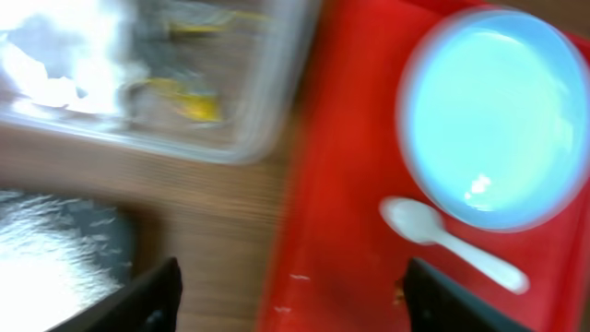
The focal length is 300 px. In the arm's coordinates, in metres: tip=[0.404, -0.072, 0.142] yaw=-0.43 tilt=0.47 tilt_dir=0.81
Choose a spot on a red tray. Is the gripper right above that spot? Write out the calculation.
Red tray: at (343, 256)
Going straight down, the gripper lands at: (263, 205)
Error right in the picture ≈ 0.070 m
Error up in the picture ≈ -0.045 m
Picture right, in the arm's axes = (cos(yaw), sin(yaw)) = (cos(-0.43), sin(-0.43)) = (0.909, -0.417)
Picture up, in the arm's axes = (-sin(yaw), cos(yaw)) = (0.417, 0.909)
Move = error right × picture right + error up × picture up = 0.070 × (0.909, -0.417) + (-0.045) × (0.417, 0.909) = (0.045, -0.070) m
Goal = tip + move = (0.404, -0.072) + (0.045, -0.070) = (0.449, -0.142) m
Length of the move = √(0.045² + (-0.070)²) = 0.083 m
Lined up (within 0.02 m)? 0.083 ≥ 0.02, so no
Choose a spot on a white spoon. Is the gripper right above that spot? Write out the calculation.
White spoon: at (412, 218)
Going straight down, the gripper lands at: (263, 205)
Error right in the picture ≈ 0.128 m
Error up in the picture ≈ -0.011 m
Picture right, in the arm's axes = (cos(yaw), sin(yaw)) = (cos(-0.43), sin(-0.43)) = (0.909, -0.417)
Picture up, in the arm's axes = (-sin(yaw), cos(yaw)) = (0.417, 0.909)
Move = error right × picture right + error up × picture up = 0.128 × (0.909, -0.417) + (-0.011) × (0.417, 0.909) = (0.112, -0.063) m
Goal = tip + move = (0.404, -0.072) + (0.112, -0.063) = (0.516, -0.135) m
Length of the move = √(0.112² + (-0.063)²) = 0.129 m
Lined up (within 0.02 m)? 0.129 ≥ 0.02, so no
